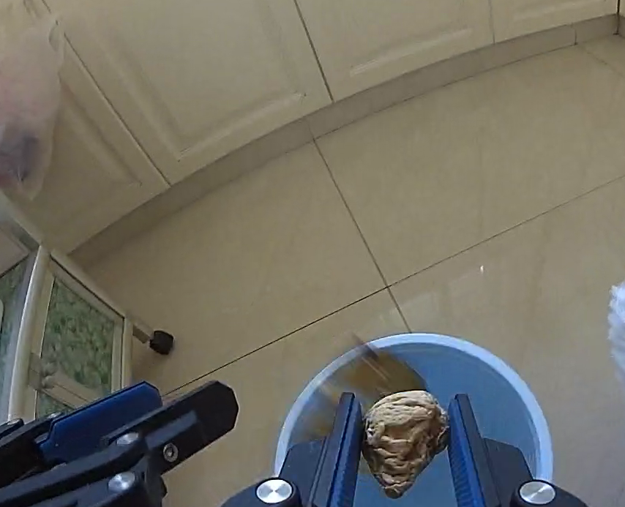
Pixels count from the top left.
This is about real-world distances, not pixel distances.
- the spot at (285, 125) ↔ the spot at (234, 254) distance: 323 mm
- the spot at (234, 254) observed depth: 948 mm
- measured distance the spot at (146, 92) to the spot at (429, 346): 784 mm
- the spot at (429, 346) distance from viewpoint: 394 mm
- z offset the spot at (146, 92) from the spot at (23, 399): 400 mm
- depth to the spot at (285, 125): 1026 mm
